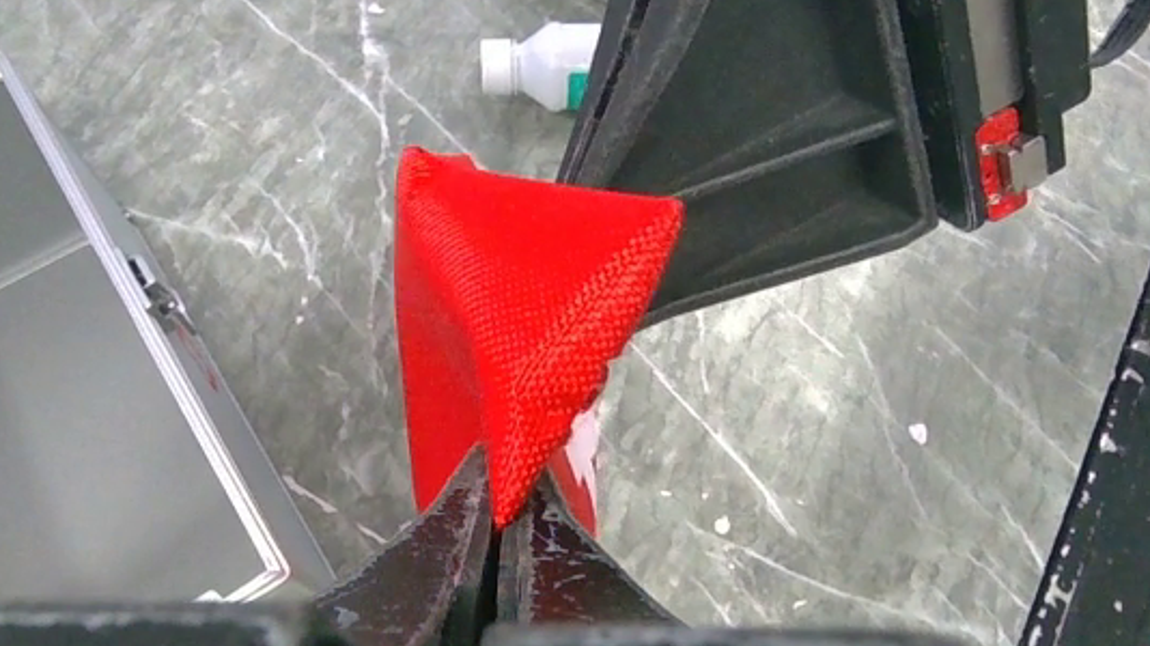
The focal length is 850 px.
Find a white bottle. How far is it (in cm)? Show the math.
Location: (545, 67)
Opposite edges: (537, 99), (540, 28)
Size in the image = √((540 − 537)² + (99 − 28)²) = 71 px
Real size ≈ 3.6 cm
Distance = focal length × real size / size in the image = 850 × 3.6 / 71 = 43.1 cm
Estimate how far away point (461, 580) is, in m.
0.087
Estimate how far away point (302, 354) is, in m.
0.412
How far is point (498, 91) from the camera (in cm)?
45.4
